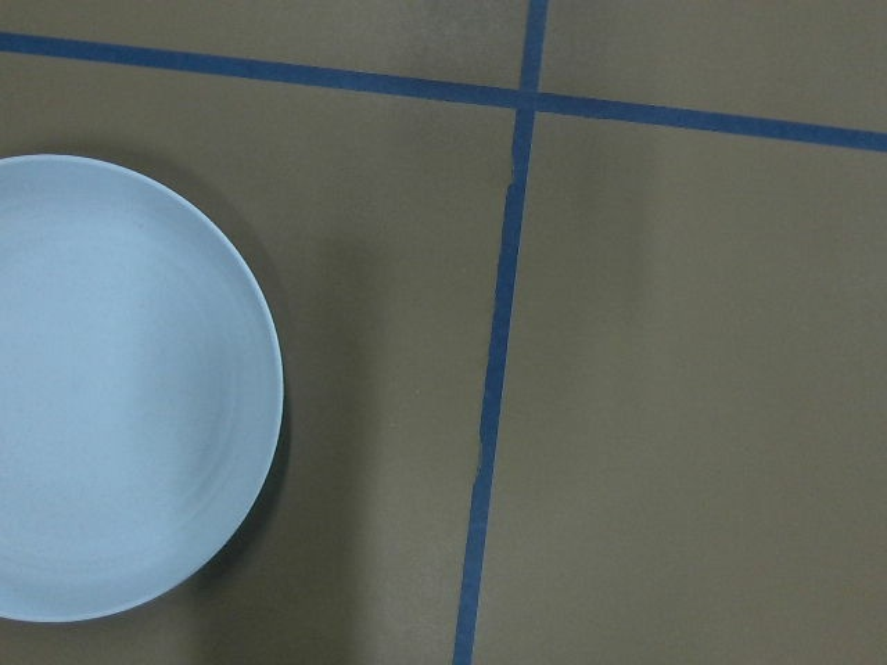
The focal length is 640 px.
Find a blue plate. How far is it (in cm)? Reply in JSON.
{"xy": [112, 389], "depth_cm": 33.6}
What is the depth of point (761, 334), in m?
0.343
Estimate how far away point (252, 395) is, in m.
0.330
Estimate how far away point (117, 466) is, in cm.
33.7
